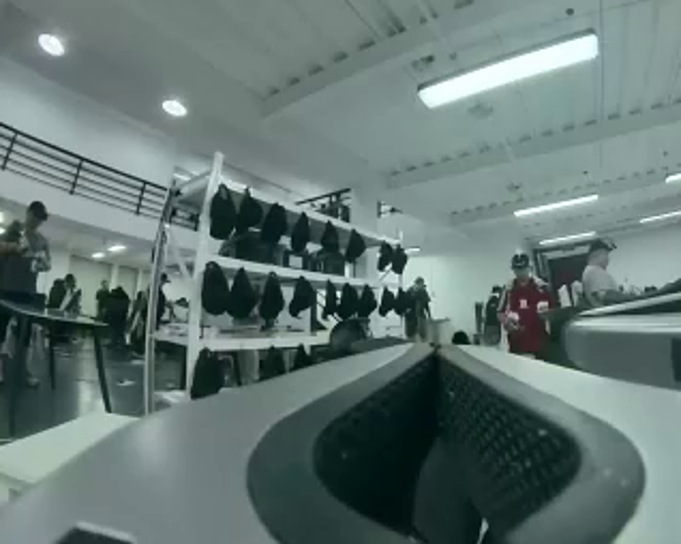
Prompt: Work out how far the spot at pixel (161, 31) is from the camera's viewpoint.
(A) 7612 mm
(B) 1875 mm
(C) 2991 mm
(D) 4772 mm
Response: (B) 1875 mm

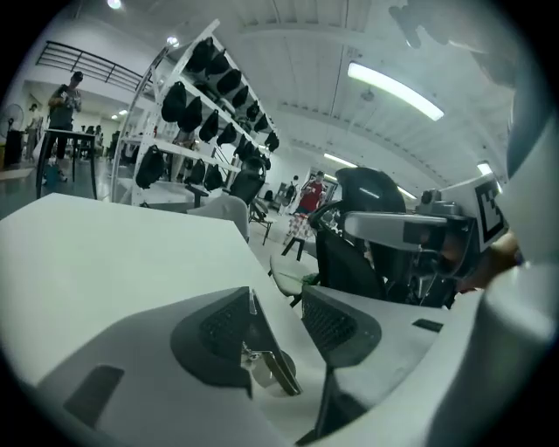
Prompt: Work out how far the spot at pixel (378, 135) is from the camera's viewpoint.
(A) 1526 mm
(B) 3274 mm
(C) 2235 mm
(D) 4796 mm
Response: (C) 2235 mm

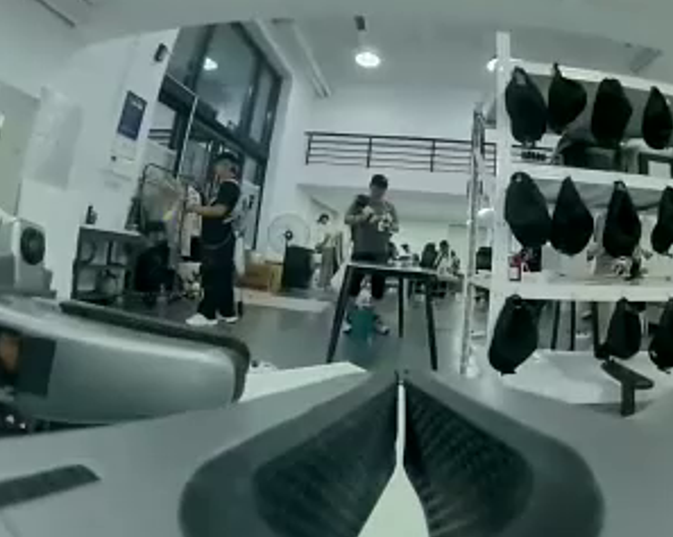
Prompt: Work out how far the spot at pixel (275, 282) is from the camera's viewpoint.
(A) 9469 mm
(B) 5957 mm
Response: (B) 5957 mm

